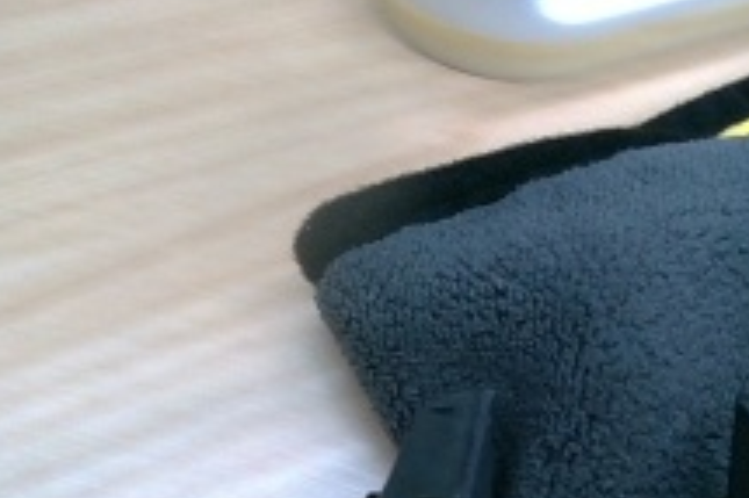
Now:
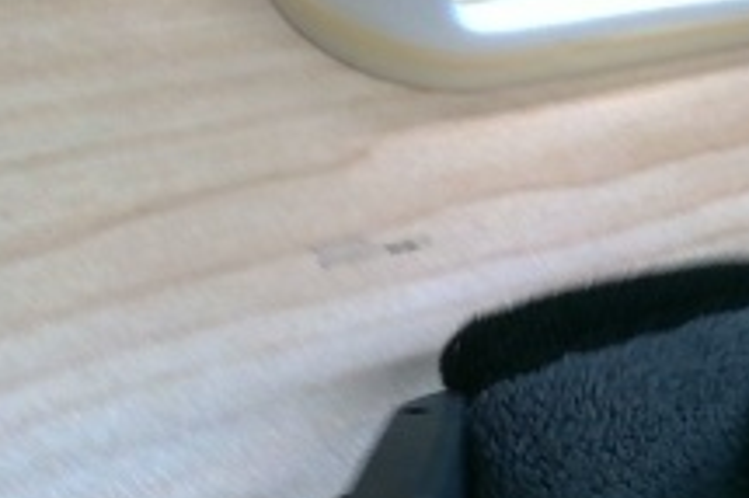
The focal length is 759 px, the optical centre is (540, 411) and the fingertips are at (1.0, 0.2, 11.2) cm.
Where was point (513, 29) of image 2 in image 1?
[596, 18]
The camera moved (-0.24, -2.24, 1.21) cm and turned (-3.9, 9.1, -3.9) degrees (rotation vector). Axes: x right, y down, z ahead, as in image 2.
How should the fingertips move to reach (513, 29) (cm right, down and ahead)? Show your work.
Same point in image 1: (596, 18)
Lens distortion: small
Corrected for the turn = (596, 18) rotated by (3.9, -9.1, 3.9) degrees = (505, -48)
Disparity in y = -48 - 29 = -77 px
Pixels from centre = -48 - 411 = -459 px
Depth = (focal length * move down - pixels from centre * move ahead) / disparity = (759 * (-2.24) - (-459) * 1.21) / (-77) = (-1700.16 - (-555.39)) / (-77) = -1144.77 / (-77) = 14.9 cm
Right of the camera = (x - centre x) * depth / focal length = (513 - 540) * 14.9 / 759 = -0.5 cm
Down from the camera = (y - centre y) * depth / focal length = (29 - 411) * 14.9 / 759 = -7.5 cm
From the fingertips = (right, down, depth) - fingertips = (-0.5, -7.5, 14.9) - (1.0, 0.2, 11.2) = (-1.5, -7.7, 3.7) cm
Between the fingers? no
